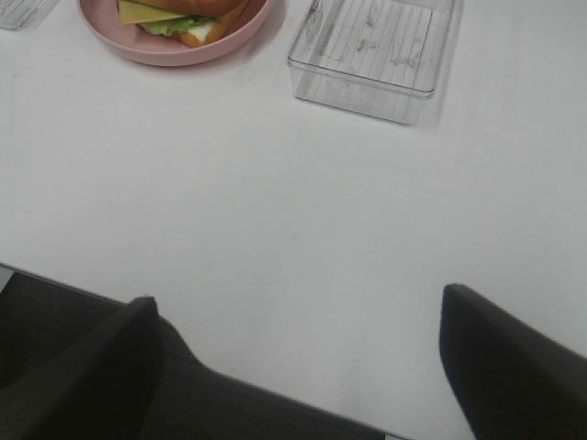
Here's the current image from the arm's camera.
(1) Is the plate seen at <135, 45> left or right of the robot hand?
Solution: I'd say left.
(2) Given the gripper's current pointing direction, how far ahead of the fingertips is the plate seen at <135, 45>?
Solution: It's 393 millimeters.
